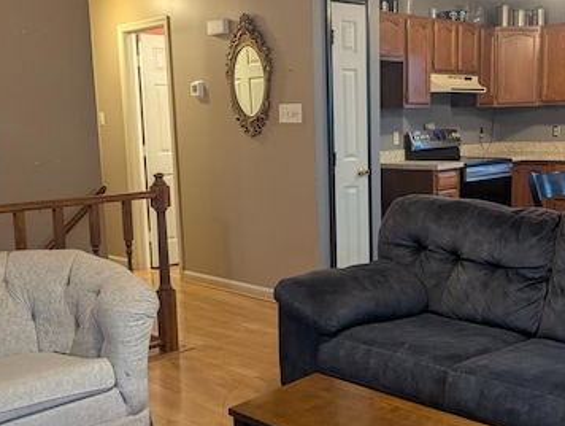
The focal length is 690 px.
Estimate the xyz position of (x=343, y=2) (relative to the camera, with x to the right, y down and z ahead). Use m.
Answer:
(0.41, -1.42, 4.70)

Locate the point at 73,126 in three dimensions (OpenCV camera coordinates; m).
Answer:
(-1.36, -0.56, 4.62)

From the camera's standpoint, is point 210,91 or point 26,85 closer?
point 26,85

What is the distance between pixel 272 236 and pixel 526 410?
3023mm

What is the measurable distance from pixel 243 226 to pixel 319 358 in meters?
2.50

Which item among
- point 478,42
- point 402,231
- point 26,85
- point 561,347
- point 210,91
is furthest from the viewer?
point 478,42

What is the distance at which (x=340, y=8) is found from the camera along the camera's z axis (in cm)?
468

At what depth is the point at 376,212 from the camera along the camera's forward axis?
5.09m

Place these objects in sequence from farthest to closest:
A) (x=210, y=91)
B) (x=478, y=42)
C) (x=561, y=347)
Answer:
(x=478, y=42), (x=210, y=91), (x=561, y=347)

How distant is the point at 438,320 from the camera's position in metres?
2.86

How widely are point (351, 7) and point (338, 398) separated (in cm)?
333

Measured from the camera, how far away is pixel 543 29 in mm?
6628

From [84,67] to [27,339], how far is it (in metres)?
2.39

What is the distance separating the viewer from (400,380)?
2.47 meters

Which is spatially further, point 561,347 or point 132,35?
point 132,35

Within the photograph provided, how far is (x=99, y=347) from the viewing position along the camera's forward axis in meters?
2.64

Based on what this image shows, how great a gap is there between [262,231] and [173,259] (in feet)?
5.47

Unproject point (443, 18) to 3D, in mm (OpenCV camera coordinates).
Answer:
(1488, -1793, 6375)

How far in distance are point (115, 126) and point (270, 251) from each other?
83.5 inches

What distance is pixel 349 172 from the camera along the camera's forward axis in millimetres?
4857

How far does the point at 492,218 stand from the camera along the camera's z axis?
2.93 meters

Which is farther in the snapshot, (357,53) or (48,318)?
(357,53)

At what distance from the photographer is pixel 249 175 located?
5082 mm
